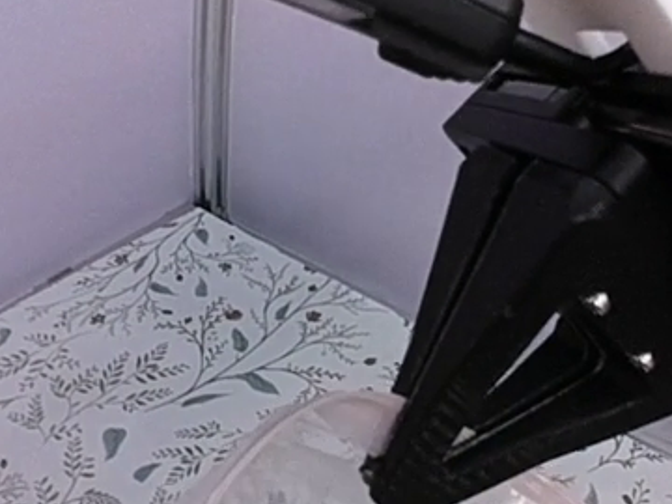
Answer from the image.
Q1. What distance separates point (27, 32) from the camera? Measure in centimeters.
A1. 48.8 cm

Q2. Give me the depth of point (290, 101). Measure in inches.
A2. 25.8 in

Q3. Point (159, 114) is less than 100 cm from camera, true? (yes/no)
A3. yes

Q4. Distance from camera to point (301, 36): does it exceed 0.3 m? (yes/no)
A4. yes

